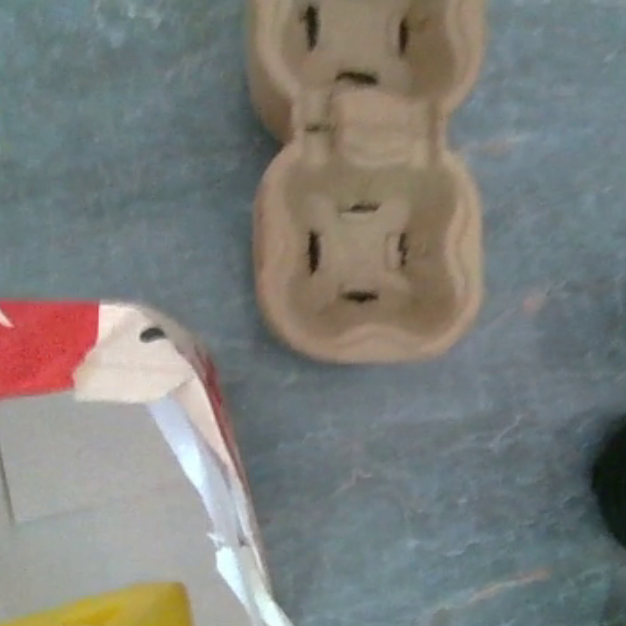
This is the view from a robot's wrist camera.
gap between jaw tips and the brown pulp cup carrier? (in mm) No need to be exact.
331 mm
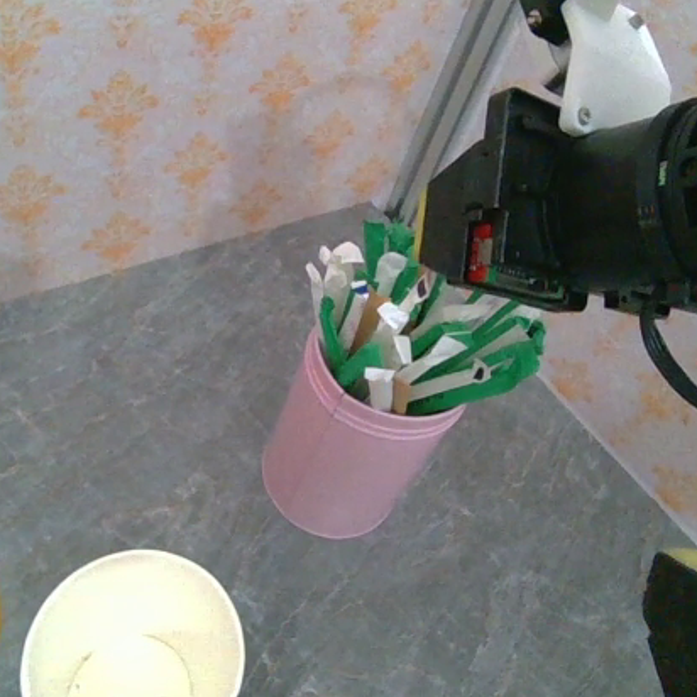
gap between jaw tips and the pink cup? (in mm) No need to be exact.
311 mm
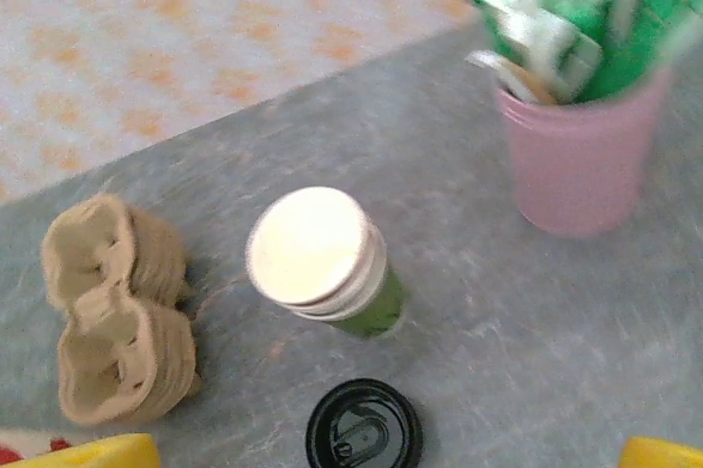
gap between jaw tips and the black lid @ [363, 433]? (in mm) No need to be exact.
295 mm
